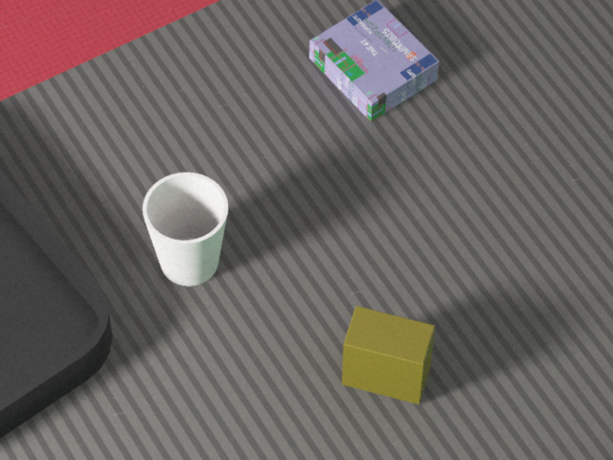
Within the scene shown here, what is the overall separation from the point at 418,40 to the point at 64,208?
0.345 metres

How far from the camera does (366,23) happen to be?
1.891 meters

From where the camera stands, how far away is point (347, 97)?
1880 mm

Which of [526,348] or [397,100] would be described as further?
[397,100]

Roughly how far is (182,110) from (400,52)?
199 mm

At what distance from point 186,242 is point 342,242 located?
0.524 feet

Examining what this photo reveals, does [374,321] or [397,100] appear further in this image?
[397,100]

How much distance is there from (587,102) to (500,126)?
0.270 feet

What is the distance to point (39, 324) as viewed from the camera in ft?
5.747

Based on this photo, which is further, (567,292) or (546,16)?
(546,16)

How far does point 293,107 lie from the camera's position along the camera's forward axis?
73.82 inches

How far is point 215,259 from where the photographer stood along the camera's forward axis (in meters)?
1.758

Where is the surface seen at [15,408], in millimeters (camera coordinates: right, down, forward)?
(-229, 141, 1680)

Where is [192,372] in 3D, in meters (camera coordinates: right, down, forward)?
(-0.093, 0.116, 1.731)

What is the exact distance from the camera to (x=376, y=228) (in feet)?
5.929

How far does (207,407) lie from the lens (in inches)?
67.48

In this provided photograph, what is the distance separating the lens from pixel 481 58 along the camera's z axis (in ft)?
6.250
